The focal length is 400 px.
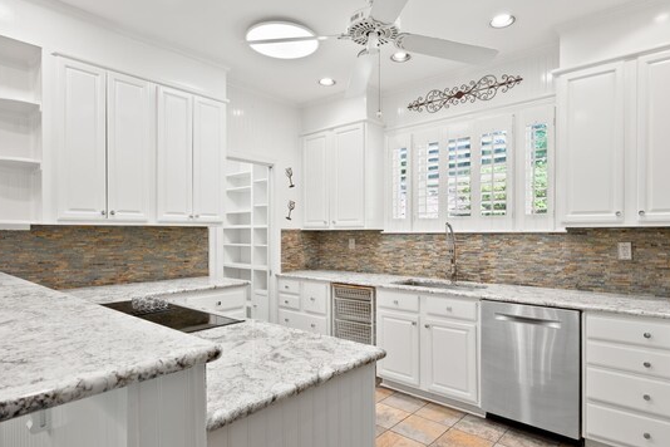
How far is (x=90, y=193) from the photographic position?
2.81 m

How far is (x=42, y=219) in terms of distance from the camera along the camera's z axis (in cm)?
263

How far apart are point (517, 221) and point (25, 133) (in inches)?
144

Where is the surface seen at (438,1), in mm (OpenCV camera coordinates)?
(654, -1390, 2560)

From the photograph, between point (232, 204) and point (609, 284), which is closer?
point (609, 284)

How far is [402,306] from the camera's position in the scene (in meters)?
3.35

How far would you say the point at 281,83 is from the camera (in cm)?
406

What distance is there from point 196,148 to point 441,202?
223 centimetres

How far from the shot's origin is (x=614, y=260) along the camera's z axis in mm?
2844

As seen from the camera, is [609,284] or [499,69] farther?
[499,69]

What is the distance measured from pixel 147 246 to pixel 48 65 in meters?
1.50

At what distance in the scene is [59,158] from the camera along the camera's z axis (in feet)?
8.76

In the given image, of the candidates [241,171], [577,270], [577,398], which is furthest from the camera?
[241,171]

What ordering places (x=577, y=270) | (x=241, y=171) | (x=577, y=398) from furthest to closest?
(x=241, y=171) → (x=577, y=270) → (x=577, y=398)

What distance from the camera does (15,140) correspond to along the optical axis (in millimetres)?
2693

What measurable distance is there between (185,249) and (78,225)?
105 cm

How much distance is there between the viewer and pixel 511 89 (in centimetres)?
338

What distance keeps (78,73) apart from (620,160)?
3633mm

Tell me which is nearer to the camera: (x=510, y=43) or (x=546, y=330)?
(x=546, y=330)

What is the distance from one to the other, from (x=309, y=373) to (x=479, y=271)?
274 cm

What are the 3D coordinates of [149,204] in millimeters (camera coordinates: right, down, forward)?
(-1415, -146, 3125)

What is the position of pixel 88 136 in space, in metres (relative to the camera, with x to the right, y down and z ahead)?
(-1.67, -0.59, 2.80)

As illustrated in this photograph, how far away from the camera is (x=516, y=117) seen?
3334 mm
